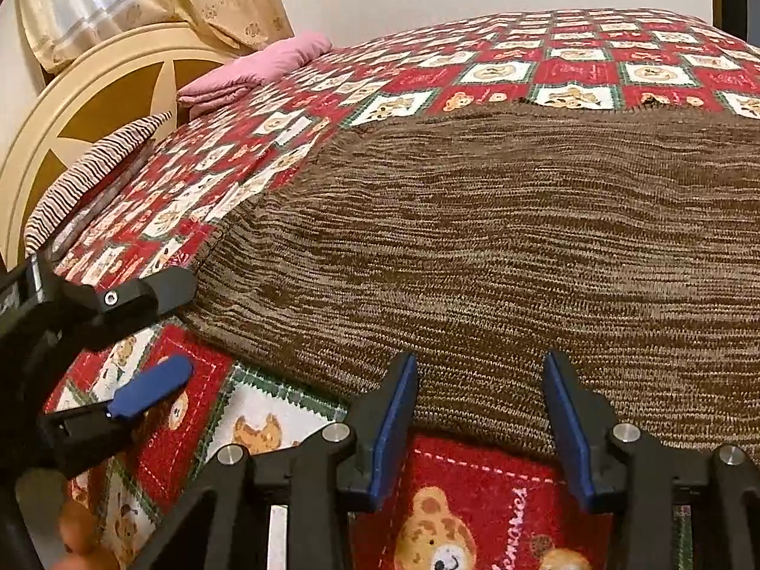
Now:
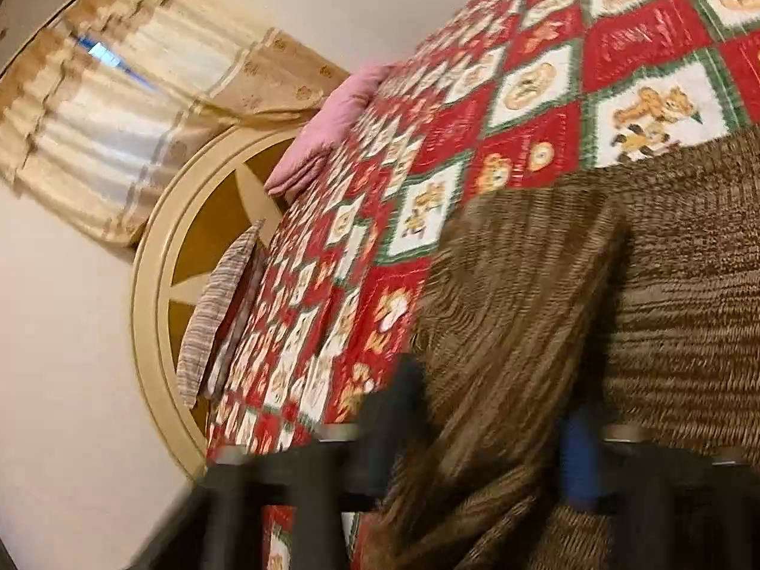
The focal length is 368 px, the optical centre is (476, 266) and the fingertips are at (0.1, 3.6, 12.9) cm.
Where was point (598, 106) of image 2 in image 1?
[541, 89]
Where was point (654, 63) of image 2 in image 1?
[581, 82]
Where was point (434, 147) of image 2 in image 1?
[405, 83]
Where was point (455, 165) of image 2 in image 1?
[425, 92]
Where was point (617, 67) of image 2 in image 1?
[558, 78]
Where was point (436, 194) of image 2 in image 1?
[406, 102]
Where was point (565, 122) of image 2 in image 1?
[517, 89]
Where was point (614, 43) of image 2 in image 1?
[561, 69]
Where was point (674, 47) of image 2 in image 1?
[596, 80]
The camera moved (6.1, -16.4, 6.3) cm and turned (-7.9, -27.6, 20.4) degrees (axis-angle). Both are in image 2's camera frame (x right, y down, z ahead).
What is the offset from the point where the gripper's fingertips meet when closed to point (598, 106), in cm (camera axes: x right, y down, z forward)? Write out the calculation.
Same point in image 1: (541, 89)
Lens distortion: too large to triangulate
Estimated depth ≈ 19.1 cm
Right of the camera ≈ 7.1 cm
Down from the camera ≈ -9.3 cm
From the fingertips = (right, down, depth) - fingertips = (7.1, -9.3, 19.1) - (0.1, 3.6, 12.9) = (7.0, -12.9, 6.2) cm
Between the fingers? no
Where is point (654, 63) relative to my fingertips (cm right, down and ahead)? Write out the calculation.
Same point in image 1: (581, 82)
Lens distortion: too large to triangulate
Estimated depth ≈ 17.0 cm
Right of the camera ≈ 10.2 cm
Down from the camera ≈ -11.7 cm
From the fingertips = (right, down, depth) - fingertips = (10.2, -11.7, 17.0) - (0.1, 3.6, 12.9) = (10.1, -15.3, 4.1) cm
Between the fingers? no
